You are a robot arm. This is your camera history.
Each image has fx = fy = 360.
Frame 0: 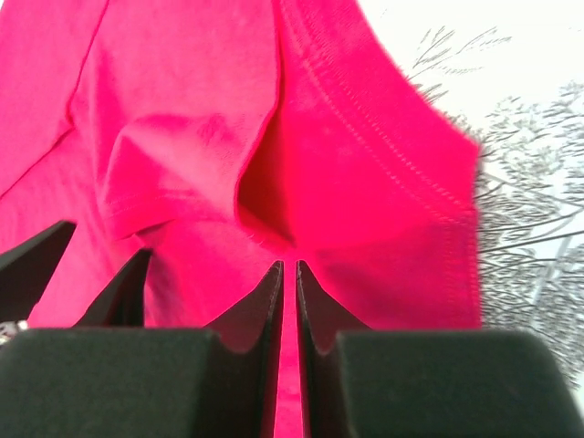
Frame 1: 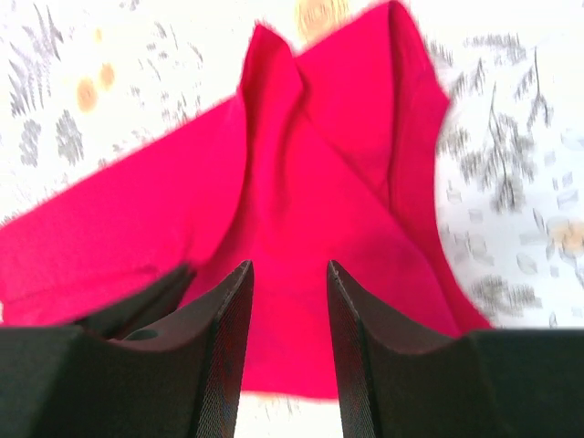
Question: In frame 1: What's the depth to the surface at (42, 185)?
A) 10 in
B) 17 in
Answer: B

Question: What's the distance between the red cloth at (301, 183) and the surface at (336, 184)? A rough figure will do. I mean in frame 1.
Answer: 1 in

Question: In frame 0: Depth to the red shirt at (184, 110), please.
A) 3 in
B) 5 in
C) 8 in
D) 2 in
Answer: C

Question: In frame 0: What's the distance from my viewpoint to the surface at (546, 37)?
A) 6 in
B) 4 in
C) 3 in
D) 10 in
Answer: B

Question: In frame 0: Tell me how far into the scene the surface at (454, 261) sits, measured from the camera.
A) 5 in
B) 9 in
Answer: A

